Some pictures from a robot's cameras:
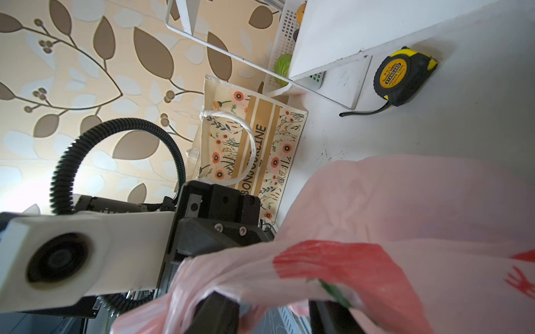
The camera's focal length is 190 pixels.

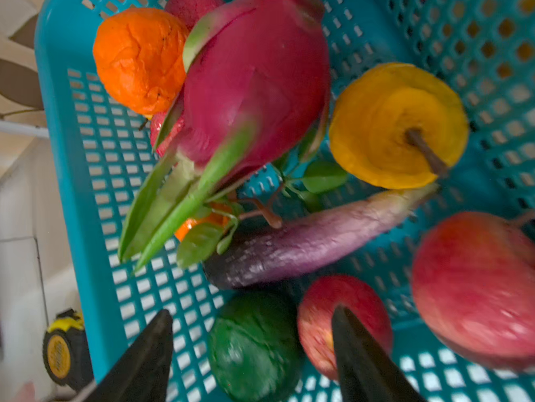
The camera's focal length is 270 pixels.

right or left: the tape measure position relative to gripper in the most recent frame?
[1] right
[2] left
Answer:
2
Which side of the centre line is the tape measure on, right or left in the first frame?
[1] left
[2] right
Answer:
2
